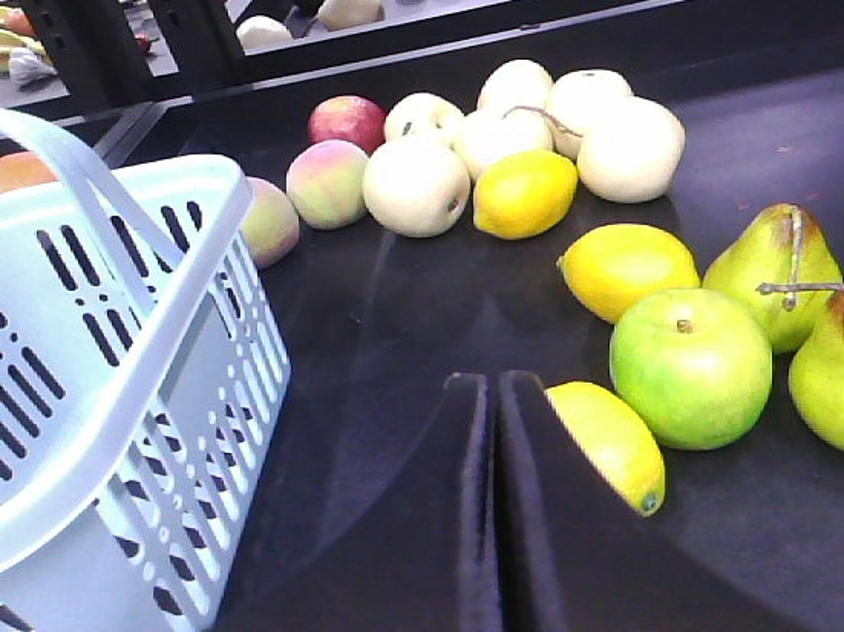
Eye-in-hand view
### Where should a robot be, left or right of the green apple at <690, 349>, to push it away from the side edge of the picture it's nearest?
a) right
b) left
a) right

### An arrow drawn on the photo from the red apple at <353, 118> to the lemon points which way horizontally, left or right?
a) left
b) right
b) right

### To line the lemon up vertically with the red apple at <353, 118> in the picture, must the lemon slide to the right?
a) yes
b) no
b) no

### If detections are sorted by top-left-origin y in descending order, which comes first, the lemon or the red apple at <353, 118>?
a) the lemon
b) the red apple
a) the lemon

